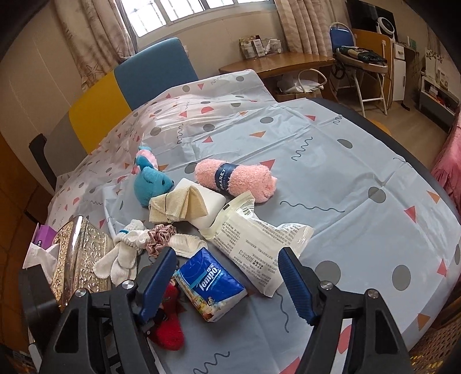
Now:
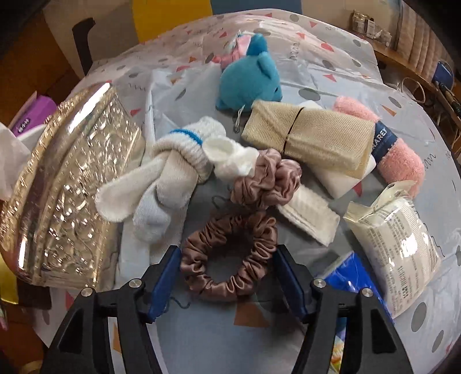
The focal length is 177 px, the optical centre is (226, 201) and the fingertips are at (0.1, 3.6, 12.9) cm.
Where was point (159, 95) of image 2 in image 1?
[111, 208]
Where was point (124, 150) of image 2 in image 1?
[102, 248]
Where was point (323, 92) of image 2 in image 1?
[200, 159]
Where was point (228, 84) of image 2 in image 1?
[137, 194]
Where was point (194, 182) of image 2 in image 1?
[134, 253]
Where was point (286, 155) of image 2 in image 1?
[168, 222]
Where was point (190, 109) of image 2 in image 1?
[128, 212]
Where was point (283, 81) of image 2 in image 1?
[175, 166]
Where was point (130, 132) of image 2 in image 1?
[102, 238]
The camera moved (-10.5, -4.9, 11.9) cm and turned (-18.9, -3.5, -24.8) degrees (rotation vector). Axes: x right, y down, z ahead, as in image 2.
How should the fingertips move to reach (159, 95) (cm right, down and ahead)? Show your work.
Same point in image 1: (111, 208)
Lens distortion: too large to triangulate
Depth: about 21.6 cm
Right of the camera: about -10.0 cm
Down from the camera: about -15.8 cm
From the fingertips = (right, down, depth) - fingertips = (-10.0, -15.8, 21.6) - (0.1, 3.6, 12.9) = (-10.1, -19.4, 8.7) cm
Between the fingers? no
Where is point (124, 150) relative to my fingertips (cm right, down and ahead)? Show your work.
Same point in image 1: (102, 248)
Lens distortion: too large to triangulate
Depth: about 13.8 cm
Right of the camera: about -9.4 cm
Down from the camera: about -4.7 cm
From the fingertips = (right, down, depth) - fingertips = (-9.4, -4.7, 13.8) - (0.1, 3.6, 12.9) = (-9.5, -8.3, 0.9) cm
Between the fingers? no
